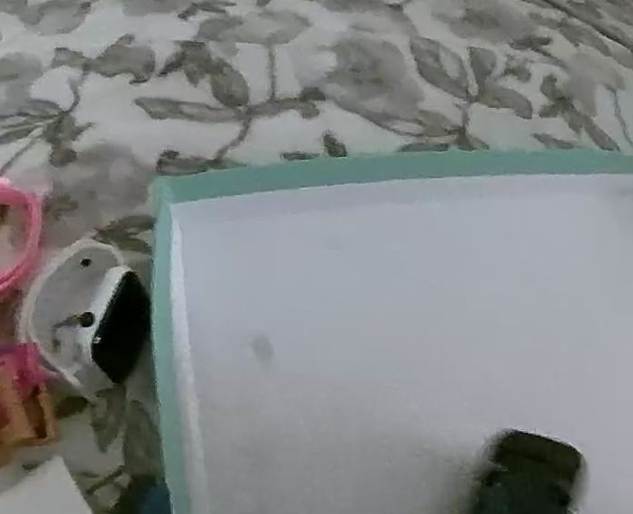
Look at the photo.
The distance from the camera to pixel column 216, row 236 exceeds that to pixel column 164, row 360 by 2.3 inches.
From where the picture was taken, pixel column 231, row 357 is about 8.1 inches away.
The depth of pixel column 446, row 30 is 13.7 inches.
